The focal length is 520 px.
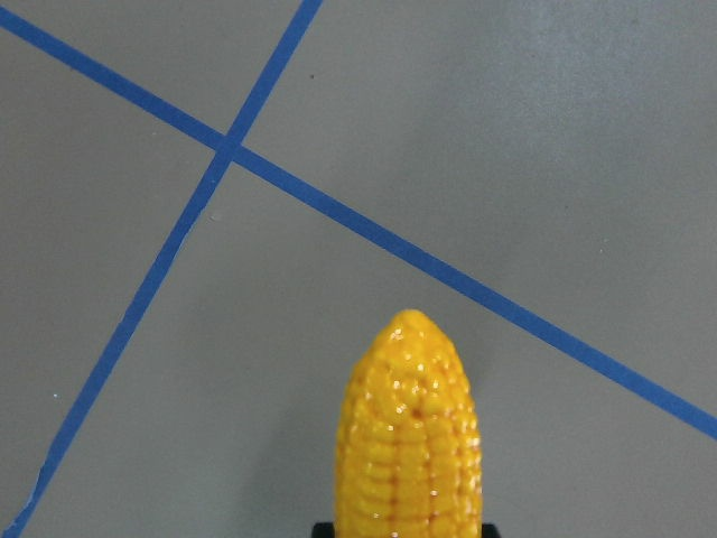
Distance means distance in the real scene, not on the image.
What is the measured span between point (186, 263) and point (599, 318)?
231 millimetres

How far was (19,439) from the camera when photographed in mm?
303

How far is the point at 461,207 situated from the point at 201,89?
0.525ft

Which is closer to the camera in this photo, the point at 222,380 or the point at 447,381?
the point at 447,381

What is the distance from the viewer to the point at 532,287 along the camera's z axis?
28.2 centimetres

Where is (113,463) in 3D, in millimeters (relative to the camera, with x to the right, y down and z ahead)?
(-143, 114, 300)

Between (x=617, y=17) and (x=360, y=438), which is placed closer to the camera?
(x=360, y=438)

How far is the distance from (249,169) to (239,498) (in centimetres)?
18.7

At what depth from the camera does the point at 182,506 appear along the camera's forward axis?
298 mm

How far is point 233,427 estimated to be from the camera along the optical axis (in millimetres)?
295

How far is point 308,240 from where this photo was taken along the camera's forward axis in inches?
11.39

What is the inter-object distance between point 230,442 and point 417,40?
0.813ft

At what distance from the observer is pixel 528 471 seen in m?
0.28

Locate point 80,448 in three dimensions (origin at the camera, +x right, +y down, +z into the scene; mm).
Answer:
(-163, 106, 301)

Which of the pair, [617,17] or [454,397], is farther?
[617,17]

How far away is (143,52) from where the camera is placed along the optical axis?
0.29 meters

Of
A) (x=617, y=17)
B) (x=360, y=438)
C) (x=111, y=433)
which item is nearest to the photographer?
(x=360, y=438)

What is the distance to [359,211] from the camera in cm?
28.7

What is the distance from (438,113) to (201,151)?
0.441 feet

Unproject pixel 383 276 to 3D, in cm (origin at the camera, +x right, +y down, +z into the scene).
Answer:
(1.4, 0.5, 28.7)

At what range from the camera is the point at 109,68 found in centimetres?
29.4

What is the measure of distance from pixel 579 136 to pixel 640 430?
163 millimetres

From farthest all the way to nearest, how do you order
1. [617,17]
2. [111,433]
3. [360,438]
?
[111,433] > [617,17] > [360,438]
